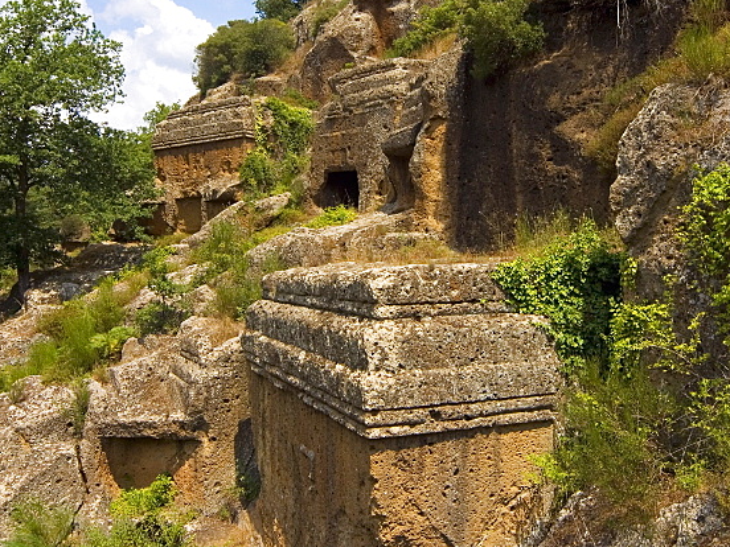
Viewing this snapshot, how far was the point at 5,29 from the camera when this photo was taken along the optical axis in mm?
14639

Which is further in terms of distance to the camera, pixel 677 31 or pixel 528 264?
pixel 677 31

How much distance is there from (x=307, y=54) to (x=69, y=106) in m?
12.4

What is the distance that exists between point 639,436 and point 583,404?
50cm

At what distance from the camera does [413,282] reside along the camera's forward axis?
15.2ft

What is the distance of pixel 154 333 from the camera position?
9708 mm

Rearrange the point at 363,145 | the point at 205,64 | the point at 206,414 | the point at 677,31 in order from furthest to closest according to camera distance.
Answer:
the point at 205,64
the point at 363,145
the point at 206,414
the point at 677,31

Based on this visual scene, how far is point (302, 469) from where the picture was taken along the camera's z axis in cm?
561

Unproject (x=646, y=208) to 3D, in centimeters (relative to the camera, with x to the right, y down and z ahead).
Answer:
(175, -41, 447)

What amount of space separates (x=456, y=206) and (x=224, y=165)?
1022 centimetres

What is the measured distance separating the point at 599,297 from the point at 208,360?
15.1 feet

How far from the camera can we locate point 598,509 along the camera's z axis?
154 inches

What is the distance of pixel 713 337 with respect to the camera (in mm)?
3828

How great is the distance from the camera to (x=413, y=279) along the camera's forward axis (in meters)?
4.64

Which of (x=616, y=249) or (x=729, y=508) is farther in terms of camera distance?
(x=616, y=249)

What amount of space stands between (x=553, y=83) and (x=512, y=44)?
2.66 ft

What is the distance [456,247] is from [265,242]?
342 centimetres

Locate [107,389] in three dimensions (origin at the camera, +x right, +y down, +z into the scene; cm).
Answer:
(-305, 136, 872)

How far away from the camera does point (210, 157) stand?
60.0ft

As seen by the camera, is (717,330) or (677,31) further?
(677,31)

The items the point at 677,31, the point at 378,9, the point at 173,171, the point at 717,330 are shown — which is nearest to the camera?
the point at 717,330

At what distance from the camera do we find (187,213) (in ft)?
61.2

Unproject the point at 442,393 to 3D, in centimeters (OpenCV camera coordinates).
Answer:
(47, 71, 442)
